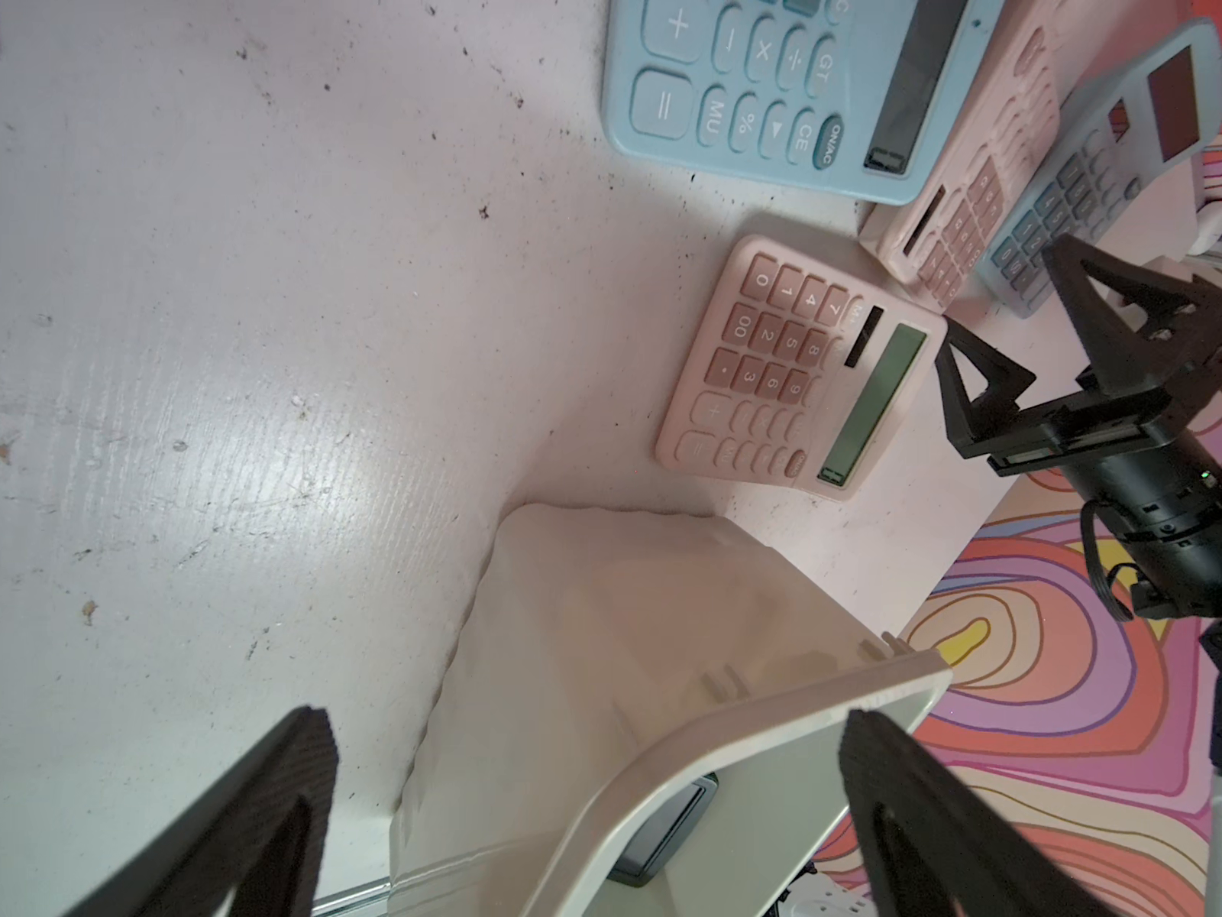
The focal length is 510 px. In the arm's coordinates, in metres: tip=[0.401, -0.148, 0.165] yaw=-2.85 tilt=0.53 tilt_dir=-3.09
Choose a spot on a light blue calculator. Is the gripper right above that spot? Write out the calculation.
Light blue calculator: at (813, 93)
Where the gripper would land: (427, 394)
Offset right in the image ≈ 0.157 m
Offset up in the image ≈ 0.092 m
Image right, in the arm's axes = (cos(yaw), sin(yaw)) = (cos(-2.85), sin(-2.85)) = (-0.958, -0.287)
Image up, in the arm's axes = (-sin(yaw), cos(yaw)) = (0.287, -0.958)
Move = offset right × image right + offset up × image up = 0.157 × (-0.958, -0.287) + 0.092 × (0.287, -0.958) = (-0.124, -0.133) m
New position = tip + move = (0.401, -0.148) + (-0.124, -0.133) = (0.277, -0.281) m
Distance to move = √((-0.124)² + (-0.133)²) = 0.182 m
Lined up (within 0.02 m)? 0.182 ≥ 0.02, so no
